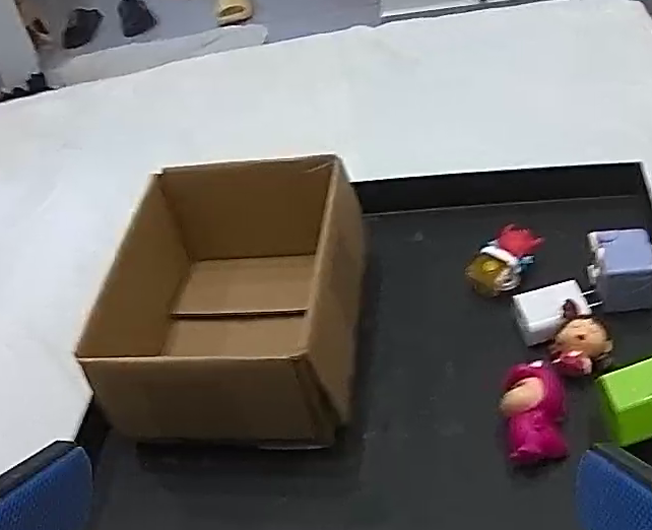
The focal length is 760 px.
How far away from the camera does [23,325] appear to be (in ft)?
2.033

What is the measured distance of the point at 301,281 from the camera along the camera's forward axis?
21.90 inches

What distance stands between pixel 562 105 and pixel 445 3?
3.917 ft

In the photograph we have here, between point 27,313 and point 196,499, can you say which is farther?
point 27,313

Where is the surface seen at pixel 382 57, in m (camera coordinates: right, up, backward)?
(0.063, 0.233, -0.829)

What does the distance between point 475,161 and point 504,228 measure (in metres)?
0.101

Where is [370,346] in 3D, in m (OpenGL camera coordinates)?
(0.030, -0.055, -0.514)

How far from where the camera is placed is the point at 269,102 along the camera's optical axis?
81.7 centimetres

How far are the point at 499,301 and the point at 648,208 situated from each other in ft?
0.449

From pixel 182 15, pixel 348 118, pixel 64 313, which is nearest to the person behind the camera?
pixel 64 313

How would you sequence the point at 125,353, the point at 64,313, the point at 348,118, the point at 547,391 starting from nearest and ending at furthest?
the point at 547,391 < the point at 125,353 < the point at 64,313 < the point at 348,118

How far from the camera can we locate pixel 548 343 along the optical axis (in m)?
0.480

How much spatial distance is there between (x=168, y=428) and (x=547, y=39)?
58.9 cm

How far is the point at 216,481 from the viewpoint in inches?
17.94

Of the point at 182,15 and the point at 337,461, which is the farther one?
the point at 182,15

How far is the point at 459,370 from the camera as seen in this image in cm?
48.1

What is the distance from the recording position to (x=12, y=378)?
570 millimetres

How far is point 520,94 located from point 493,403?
370mm

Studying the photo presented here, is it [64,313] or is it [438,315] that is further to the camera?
[64,313]

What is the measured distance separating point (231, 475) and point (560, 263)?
272mm

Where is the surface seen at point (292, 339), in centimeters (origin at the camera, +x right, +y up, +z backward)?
(-2.3, -5.1, -52.0)

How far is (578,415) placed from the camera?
434mm

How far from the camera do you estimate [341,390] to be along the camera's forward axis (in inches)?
17.49
